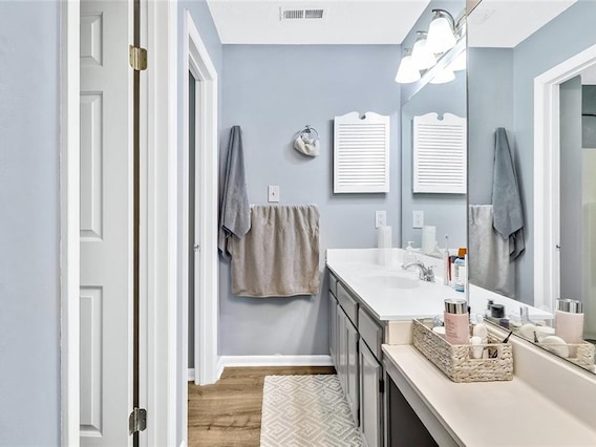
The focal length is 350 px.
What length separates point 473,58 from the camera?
1.38 metres

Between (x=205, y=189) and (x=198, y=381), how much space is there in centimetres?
133

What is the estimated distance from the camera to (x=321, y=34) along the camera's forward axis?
2533 mm

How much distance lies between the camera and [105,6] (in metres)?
1.35

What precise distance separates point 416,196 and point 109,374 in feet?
6.67

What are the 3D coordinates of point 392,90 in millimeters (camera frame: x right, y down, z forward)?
(731, -1024, 2706)

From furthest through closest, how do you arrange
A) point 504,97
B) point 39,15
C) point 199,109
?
1. point 199,109
2. point 504,97
3. point 39,15

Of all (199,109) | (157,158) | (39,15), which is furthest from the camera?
(199,109)

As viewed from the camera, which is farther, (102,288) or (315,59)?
(315,59)

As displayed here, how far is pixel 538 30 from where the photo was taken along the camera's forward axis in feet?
3.45

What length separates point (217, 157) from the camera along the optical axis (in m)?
2.49

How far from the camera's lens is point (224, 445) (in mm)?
1772

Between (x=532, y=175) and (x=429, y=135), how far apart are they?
1181 millimetres

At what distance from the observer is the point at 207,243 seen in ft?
7.91

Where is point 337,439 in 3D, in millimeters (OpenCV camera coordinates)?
(204, 1124, 1826)

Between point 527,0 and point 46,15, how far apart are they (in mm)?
1337

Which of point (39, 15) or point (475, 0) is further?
point (475, 0)

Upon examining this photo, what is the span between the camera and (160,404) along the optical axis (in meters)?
1.44

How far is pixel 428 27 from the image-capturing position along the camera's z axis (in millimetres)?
2172

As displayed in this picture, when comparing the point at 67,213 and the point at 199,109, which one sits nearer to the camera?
the point at 67,213

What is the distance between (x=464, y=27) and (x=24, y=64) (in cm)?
181

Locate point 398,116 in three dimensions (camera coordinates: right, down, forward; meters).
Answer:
(0.77, -0.82, 2.70)

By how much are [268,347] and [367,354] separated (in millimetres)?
1323
